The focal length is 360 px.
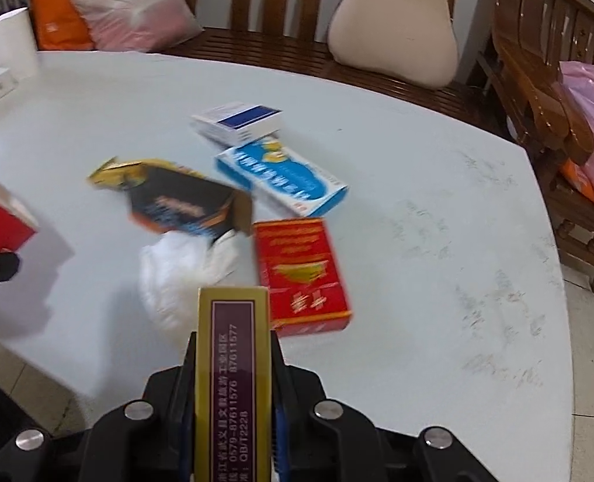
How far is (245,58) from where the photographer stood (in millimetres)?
1022

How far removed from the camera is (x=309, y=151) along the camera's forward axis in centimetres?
37.8

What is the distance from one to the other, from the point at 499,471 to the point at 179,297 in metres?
0.27

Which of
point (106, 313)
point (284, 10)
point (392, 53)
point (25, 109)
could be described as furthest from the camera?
point (284, 10)

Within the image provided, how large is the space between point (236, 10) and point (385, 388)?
134.5 centimetres

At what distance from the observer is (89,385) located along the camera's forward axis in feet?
0.66

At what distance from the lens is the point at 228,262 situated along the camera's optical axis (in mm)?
252

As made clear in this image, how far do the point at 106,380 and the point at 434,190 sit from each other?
1.158 feet

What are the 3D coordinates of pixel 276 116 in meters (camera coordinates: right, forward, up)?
(-0.018, 0.347, 0.124)

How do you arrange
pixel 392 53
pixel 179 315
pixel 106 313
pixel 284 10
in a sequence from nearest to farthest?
pixel 179 315 → pixel 106 313 → pixel 392 53 → pixel 284 10

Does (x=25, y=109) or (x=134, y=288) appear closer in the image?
(x=134, y=288)

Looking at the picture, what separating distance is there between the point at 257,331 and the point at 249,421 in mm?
23

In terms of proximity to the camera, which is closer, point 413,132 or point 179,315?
point 179,315

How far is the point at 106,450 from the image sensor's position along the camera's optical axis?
54 millimetres

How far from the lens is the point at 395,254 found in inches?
12.00

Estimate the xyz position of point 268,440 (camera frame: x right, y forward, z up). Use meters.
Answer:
(-0.005, 0.077, -0.048)

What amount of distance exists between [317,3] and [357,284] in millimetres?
1176

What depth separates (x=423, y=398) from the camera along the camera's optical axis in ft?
0.75

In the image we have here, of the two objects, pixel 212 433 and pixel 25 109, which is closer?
pixel 212 433

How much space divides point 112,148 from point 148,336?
0.756 ft

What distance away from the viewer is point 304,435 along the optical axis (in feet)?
0.23

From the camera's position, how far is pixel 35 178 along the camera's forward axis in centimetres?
30.9

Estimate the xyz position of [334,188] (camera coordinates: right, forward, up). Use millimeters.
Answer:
(33, 313, 46)
